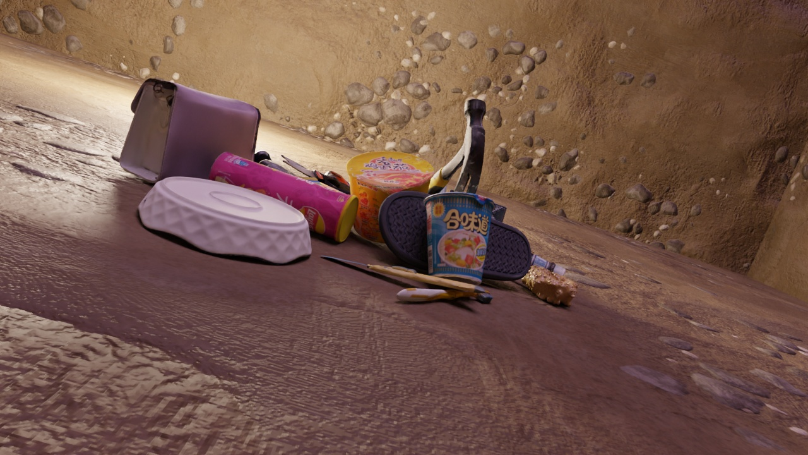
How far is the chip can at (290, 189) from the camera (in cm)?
84.7
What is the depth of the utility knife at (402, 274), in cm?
72.5
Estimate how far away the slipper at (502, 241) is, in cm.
87.8
